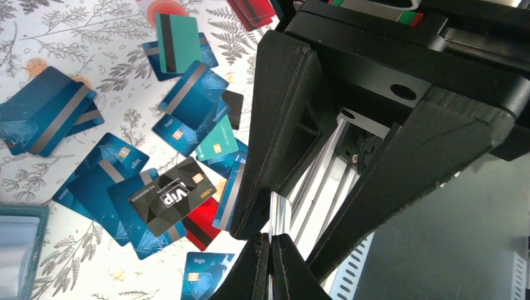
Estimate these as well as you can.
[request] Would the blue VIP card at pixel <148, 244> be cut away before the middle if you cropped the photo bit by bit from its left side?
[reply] yes
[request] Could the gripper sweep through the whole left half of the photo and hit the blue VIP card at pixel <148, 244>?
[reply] yes
